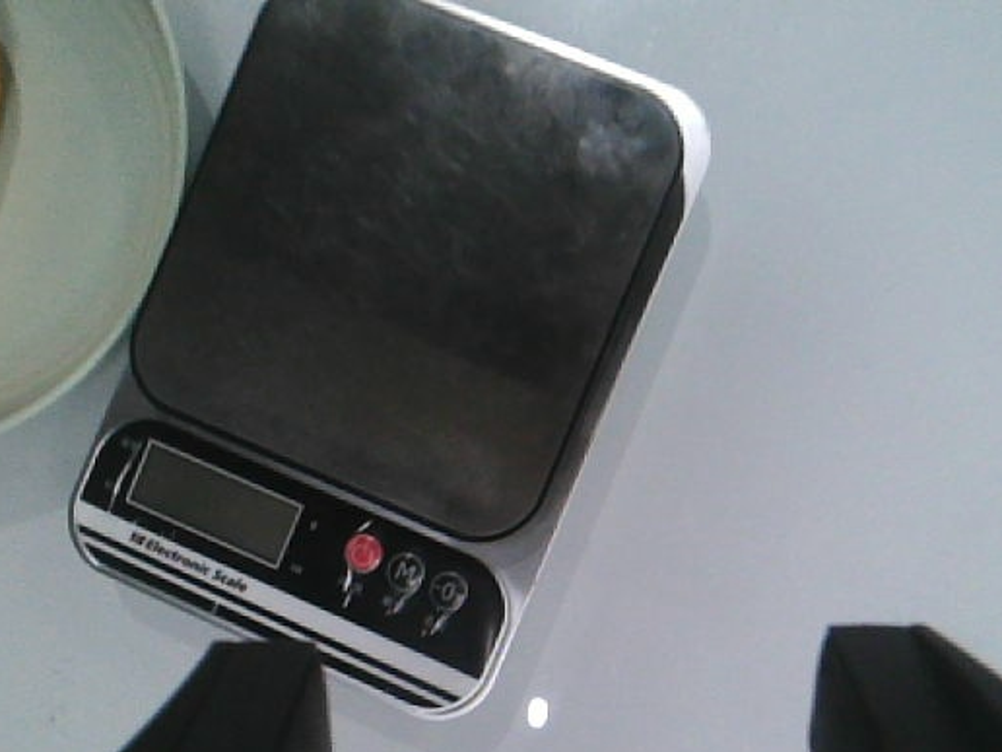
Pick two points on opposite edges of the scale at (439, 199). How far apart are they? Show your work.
Actual size ≈ 14.1 cm
Edges: (167, 246), (594, 421)
Size in the image = √((594 - 167)² + (421 - 246)²) = 461 px
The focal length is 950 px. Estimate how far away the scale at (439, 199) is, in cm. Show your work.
Distance from the camera = focal length × actual size / size in the image = 950 × 14.1 / 461 = 29.1 cm
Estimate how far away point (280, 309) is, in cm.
29.0
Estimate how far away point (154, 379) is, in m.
0.293
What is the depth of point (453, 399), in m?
0.284
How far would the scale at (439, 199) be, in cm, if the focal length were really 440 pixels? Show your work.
Distance from the camera = focal length × actual size / size in the image = 440 × 14.1 / 461 = 13.5 cm
